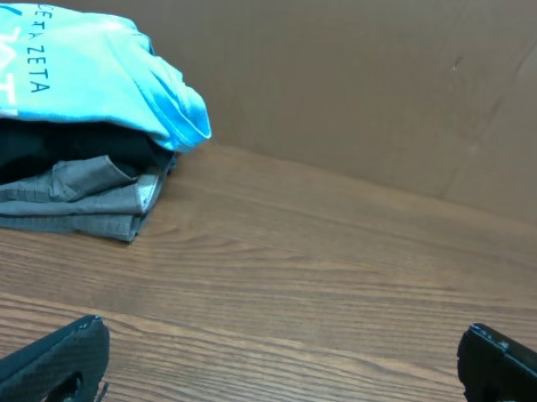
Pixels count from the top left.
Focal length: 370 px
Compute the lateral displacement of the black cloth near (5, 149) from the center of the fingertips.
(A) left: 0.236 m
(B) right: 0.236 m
A
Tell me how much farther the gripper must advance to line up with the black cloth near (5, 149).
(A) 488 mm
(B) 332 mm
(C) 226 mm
C
